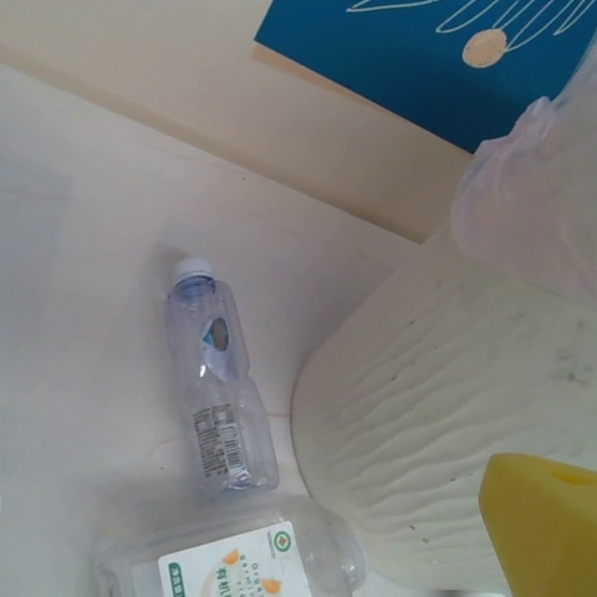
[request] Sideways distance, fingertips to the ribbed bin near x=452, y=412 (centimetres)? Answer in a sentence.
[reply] To line the gripper up with the ribbed bin near x=452, y=412, it needs to move 11.6 centimetres right.
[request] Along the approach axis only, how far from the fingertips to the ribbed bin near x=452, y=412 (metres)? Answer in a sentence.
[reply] The approach-axis offset between the TCP and the ribbed bin near x=452, y=412 is 0.138 metres.
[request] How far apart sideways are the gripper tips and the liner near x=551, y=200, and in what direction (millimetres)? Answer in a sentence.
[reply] The horizontal offset in the image from the tool tip to the liner near x=551, y=200 is 137 millimetres right.
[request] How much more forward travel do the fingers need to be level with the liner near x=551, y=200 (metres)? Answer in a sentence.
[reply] The liner near x=551, y=200 lies ahead of the gripper tips, along the gripper axis, by 0.138 metres.
